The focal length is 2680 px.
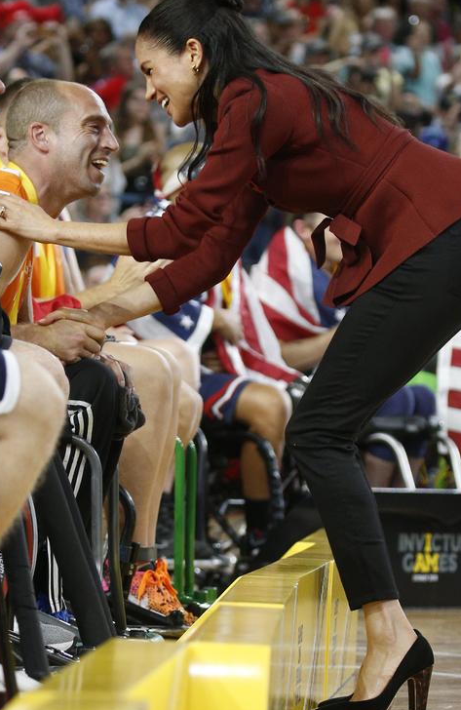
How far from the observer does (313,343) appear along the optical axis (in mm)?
11683

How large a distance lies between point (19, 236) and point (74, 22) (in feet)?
45.7

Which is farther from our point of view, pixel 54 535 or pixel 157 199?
pixel 157 199

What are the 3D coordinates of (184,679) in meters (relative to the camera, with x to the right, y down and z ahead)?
(-0.05, 0.39, 3.21)

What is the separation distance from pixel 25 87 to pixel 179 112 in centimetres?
112

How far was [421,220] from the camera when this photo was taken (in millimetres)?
5511

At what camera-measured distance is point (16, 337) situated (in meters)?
5.86

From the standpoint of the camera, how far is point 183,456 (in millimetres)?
7917

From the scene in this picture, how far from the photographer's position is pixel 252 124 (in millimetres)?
5376

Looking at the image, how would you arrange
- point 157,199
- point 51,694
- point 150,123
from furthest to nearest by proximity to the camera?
point 150,123 → point 157,199 → point 51,694

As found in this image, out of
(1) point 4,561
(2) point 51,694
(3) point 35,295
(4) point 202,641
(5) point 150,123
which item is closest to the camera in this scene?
(2) point 51,694

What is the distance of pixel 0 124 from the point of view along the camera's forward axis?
7.41 meters

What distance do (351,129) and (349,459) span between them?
0.70 meters

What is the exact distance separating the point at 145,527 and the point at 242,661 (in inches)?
149

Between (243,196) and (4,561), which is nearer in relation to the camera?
(4,561)

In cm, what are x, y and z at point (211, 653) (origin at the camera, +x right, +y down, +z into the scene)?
(-2, 36, 327)

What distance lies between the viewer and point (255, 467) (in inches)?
410

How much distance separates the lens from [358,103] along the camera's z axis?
5.71 meters

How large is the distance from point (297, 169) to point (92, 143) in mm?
1244

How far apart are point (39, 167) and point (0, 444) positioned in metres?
3.19

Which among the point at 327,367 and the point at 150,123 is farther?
the point at 150,123

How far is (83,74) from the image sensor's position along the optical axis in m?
17.6

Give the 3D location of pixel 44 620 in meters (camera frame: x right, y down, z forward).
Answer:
(-0.39, 0.55, 5.55)
